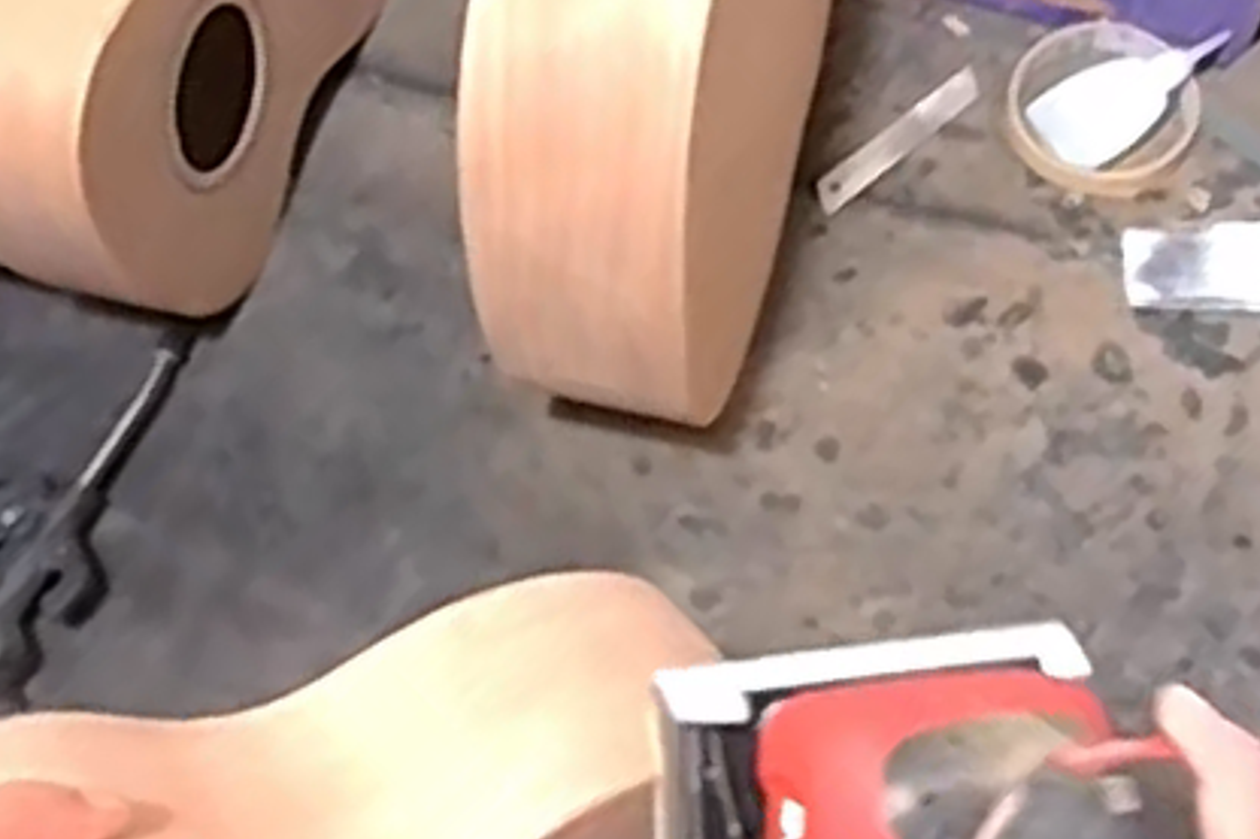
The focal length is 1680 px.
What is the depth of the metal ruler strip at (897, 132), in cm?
76.8
